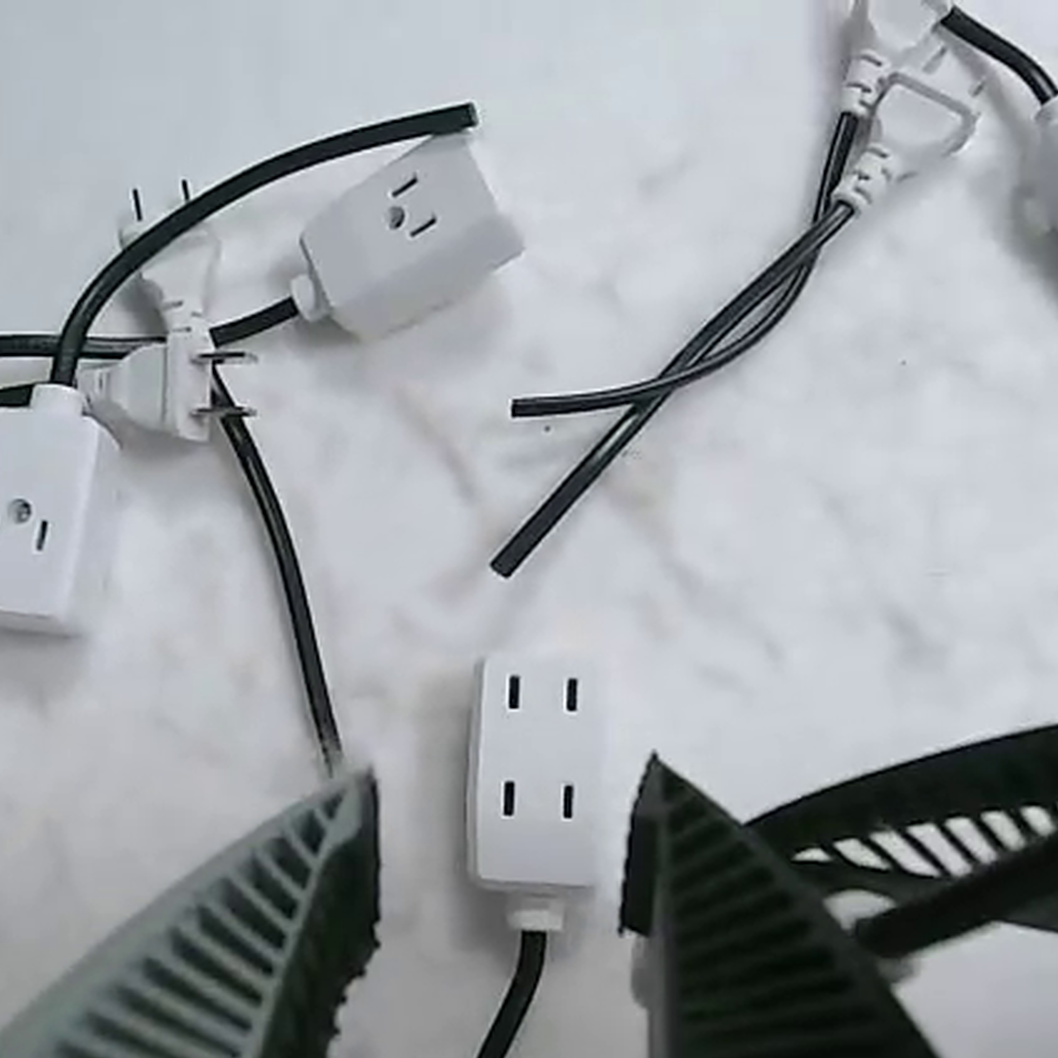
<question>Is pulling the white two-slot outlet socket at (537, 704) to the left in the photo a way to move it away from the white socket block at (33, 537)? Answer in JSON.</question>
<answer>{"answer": "no"}</answer>
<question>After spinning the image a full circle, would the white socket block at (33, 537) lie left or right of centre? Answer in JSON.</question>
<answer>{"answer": "left"}</answer>
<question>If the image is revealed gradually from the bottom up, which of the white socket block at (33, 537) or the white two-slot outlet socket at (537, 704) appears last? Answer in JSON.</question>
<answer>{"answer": "the white socket block"}</answer>
